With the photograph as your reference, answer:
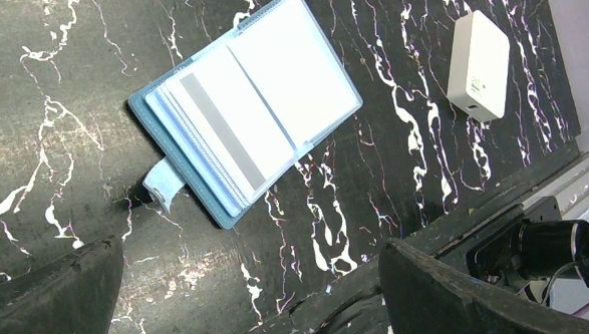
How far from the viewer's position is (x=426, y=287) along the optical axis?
11.1cm

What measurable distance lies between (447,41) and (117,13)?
0.35m

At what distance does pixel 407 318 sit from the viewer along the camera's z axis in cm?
12.3

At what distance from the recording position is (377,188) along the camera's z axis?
38.5 centimetres

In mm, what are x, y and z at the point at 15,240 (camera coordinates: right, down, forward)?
(-146, 38, 212)

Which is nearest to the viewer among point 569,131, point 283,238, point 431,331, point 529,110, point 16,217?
point 431,331

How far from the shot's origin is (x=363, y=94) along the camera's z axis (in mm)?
391

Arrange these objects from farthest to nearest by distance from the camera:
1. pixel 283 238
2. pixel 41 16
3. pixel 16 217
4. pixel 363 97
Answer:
1. pixel 363 97
2. pixel 283 238
3. pixel 41 16
4. pixel 16 217

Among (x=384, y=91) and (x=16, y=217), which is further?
(x=384, y=91)

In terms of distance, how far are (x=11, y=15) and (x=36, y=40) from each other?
17 mm

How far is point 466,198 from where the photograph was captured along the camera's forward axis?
0.47m

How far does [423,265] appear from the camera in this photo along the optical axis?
0.382ft

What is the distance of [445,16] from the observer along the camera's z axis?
0.49 meters

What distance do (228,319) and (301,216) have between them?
3.72 inches

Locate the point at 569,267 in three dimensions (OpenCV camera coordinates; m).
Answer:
(0.273, 0.101, 0.448)

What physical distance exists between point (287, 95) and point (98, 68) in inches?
5.11

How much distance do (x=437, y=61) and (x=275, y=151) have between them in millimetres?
249

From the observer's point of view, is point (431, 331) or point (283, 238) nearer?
point (431, 331)

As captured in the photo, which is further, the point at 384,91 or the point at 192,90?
the point at 384,91

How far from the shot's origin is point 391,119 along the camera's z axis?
41.0 cm

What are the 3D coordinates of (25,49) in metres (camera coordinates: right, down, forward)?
(-0.148, -0.065, 0.230)

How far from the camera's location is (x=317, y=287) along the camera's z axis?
329 mm

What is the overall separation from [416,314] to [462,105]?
0.40m
